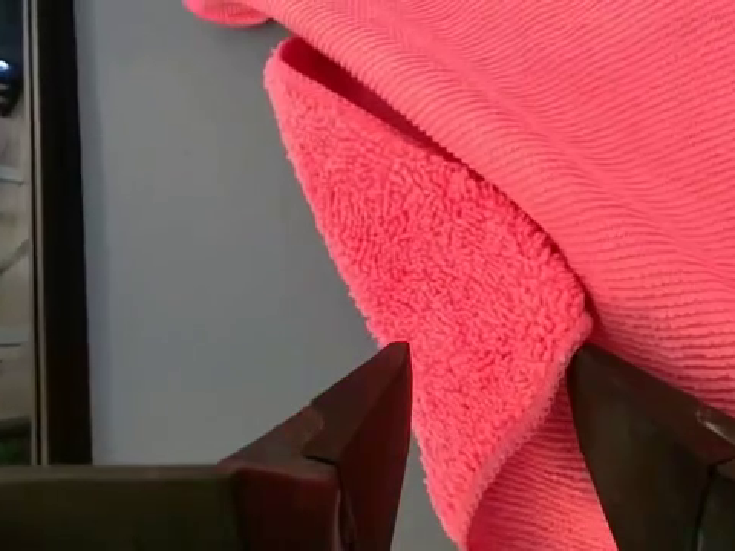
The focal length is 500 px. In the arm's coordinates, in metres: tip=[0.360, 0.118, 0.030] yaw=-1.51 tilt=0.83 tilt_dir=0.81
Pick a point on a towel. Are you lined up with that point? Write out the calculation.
Towel: at (454, 291)
Spot straight below the gripper: (488, 368)
Offset right in the picture ≈ -0.008 m
Offset up in the picture ≈ 0.019 m
Picture right, in the arm's axes = (cos(yaw), sin(yaw)) = (cos(-1.51), sin(-1.51)) = (0.061, -0.998)
Picture up, in the arm's axes = (-sin(yaw), cos(yaw)) = (0.998, 0.061)
Move = offset right × picture right + offset up × picture up = -0.008 × (0.061, -0.998) + 0.019 × (0.998, 0.061) = (0.018, 0.009) m
Goal = tip + move = (0.360, 0.118) + (0.018, 0.009) = (0.378, 0.127) m
Length of the move = √(0.018² + 0.009²) = 0.02012 m
Lined up (within 0.02 m)? 0.02012 ≥ 0.02, so no
